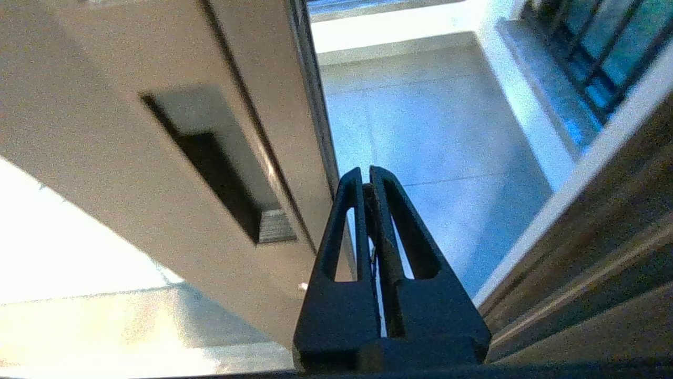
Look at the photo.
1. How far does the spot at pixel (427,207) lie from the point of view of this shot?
about 1.238 meters
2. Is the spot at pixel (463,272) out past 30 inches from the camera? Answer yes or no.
yes
